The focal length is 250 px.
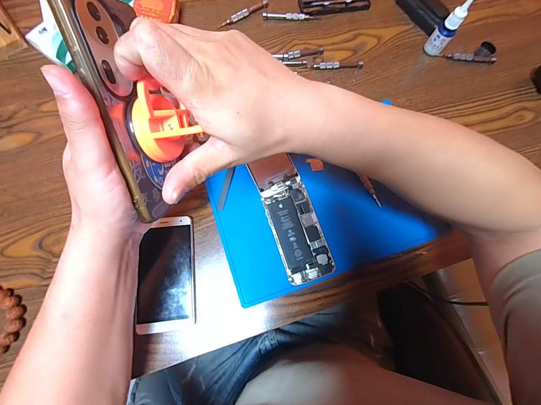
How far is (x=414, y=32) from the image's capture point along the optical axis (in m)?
0.457

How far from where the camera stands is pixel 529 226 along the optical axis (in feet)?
0.687

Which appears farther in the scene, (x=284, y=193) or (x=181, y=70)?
(x=284, y=193)

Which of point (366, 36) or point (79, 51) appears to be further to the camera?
point (366, 36)

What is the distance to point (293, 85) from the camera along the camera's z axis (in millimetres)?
195

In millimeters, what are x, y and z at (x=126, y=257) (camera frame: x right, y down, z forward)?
(-129, 49, 225)

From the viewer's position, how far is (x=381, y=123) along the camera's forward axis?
20.3 cm

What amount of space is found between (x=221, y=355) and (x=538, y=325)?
49.2 cm

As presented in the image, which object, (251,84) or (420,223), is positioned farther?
(420,223)

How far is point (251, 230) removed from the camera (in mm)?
351

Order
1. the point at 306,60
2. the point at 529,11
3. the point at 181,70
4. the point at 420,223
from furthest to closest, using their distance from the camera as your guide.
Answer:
the point at 529,11, the point at 306,60, the point at 420,223, the point at 181,70

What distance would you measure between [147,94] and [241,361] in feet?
1.664

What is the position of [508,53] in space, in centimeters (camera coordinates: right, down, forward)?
(43.6, -27.2, 46.0)

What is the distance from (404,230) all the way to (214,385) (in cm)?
44.7

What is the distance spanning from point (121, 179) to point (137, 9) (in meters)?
0.363

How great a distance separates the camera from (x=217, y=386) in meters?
0.478

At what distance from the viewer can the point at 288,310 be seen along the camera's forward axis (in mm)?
331

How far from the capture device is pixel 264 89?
0.590ft

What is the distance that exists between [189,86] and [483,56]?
545 mm

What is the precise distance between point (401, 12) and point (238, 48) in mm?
467

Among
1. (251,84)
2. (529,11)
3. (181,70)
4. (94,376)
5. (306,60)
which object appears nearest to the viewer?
(181,70)

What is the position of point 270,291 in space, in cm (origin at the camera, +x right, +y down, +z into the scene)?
(0.0, 11.8, 33.3)

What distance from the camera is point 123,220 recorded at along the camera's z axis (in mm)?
195
